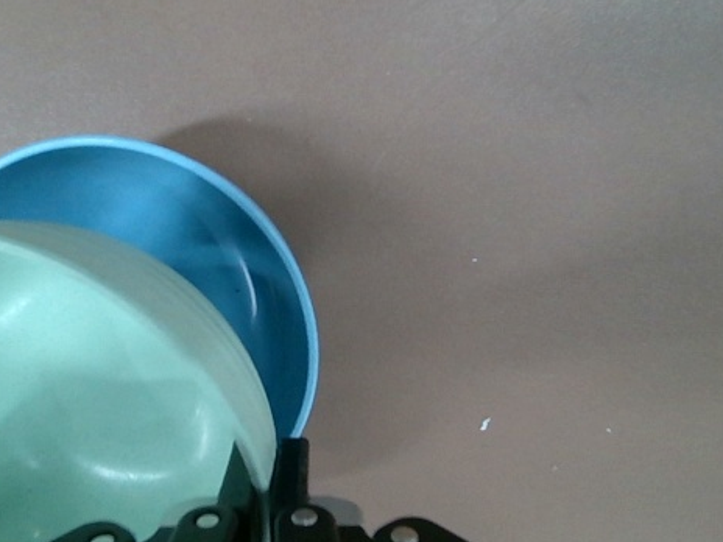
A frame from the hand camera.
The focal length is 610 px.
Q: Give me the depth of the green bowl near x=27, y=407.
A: 0.167m
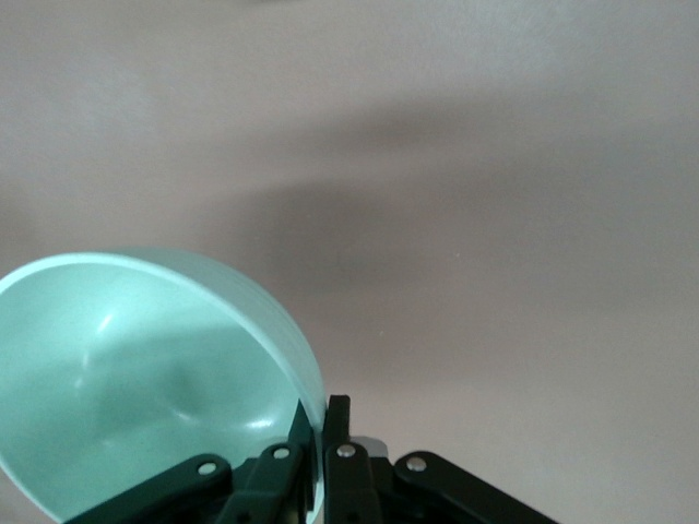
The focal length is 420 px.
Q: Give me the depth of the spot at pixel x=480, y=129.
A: 0.297m
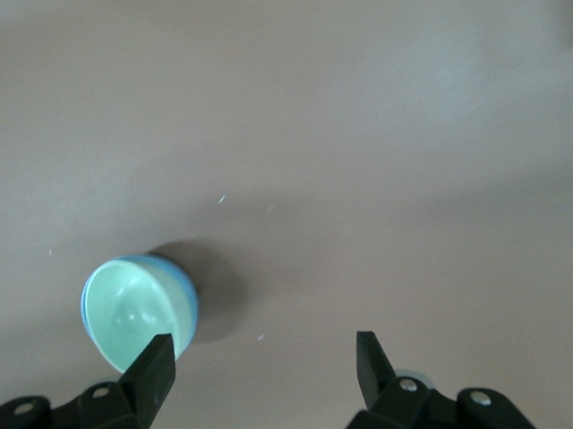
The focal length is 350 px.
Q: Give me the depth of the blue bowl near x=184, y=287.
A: 0.378m
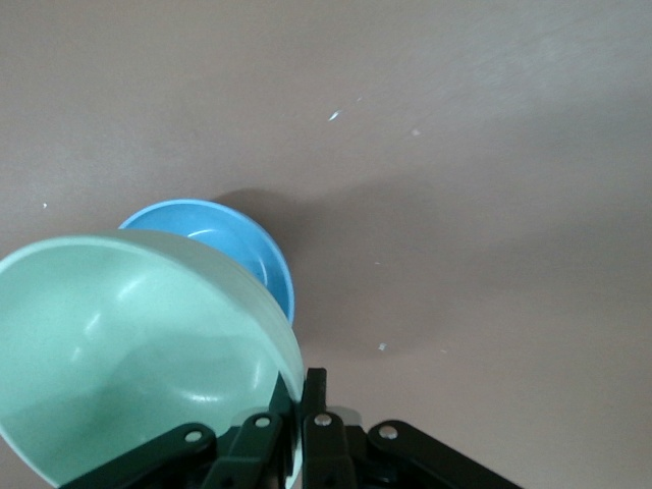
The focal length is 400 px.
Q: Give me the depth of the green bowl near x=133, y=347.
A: 0.177m
